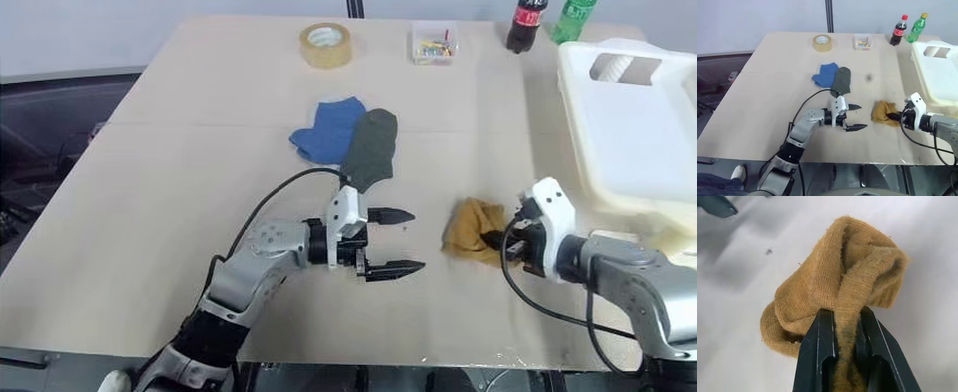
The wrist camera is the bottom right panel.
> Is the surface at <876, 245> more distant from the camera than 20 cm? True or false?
false
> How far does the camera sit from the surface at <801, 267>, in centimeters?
Looks like 10.1 cm.
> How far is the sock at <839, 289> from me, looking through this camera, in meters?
That's 0.073 m.
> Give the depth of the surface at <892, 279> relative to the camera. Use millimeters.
It's 81 mm away.
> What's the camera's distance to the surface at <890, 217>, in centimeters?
Approximately 16.4 cm.
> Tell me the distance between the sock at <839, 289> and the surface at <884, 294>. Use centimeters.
Close to 3.2 cm.
